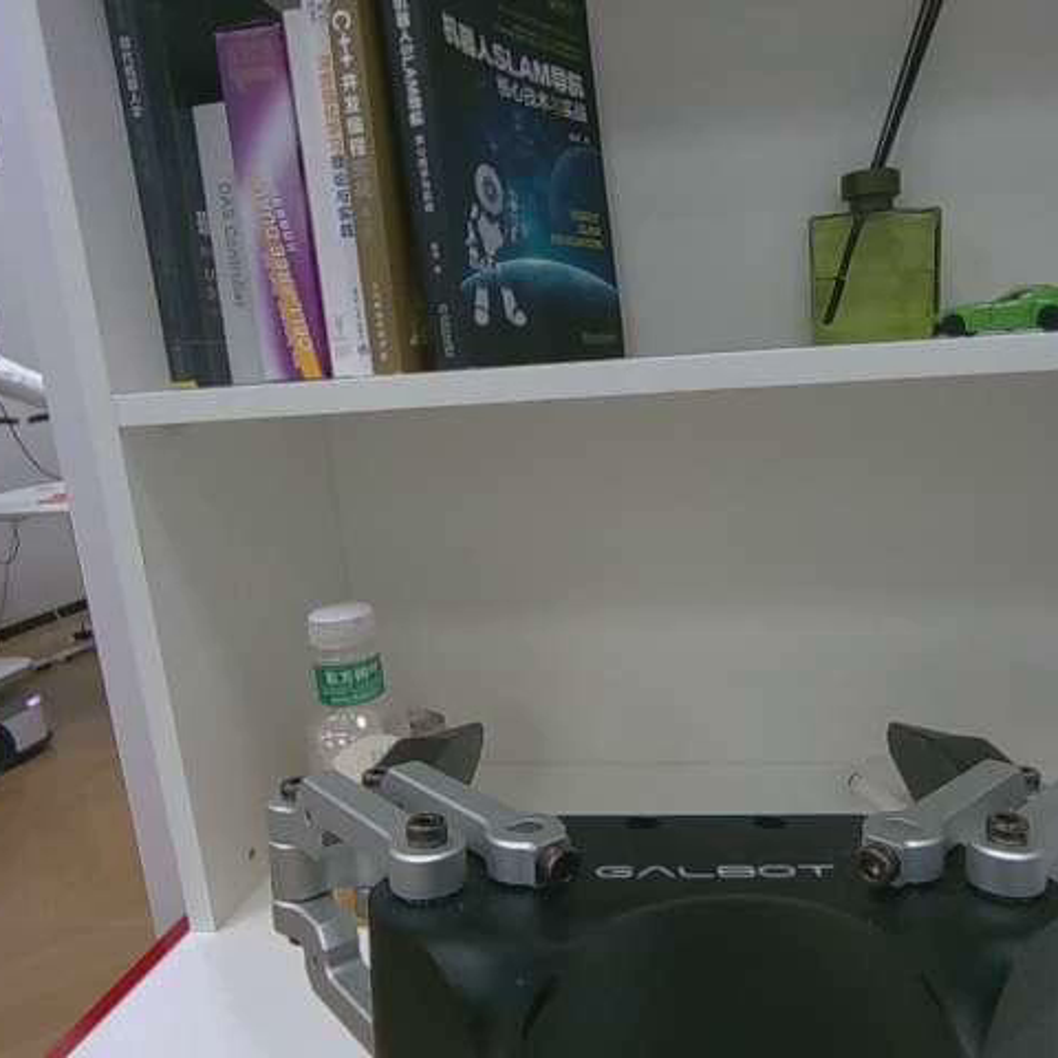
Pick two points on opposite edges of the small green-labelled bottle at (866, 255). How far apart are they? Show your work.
Physical size ≈ 9.0 cm
Edge pixels: (810, 255), (940, 255)
Apparent size = 940 − 810 = 130 px
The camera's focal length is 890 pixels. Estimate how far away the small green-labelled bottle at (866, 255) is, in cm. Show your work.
Depth = focal length × physical size ÷ apparent size = 890 × 9.0 ÷ 130 = 61.6 cm
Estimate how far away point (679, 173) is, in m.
0.65
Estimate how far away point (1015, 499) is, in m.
0.69
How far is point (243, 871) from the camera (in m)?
0.60
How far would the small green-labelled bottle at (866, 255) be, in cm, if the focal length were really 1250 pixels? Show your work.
Depth = focal length × physical size ÷ apparent size = 1250 × 9.0 ÷ 130 = 86.5 cm
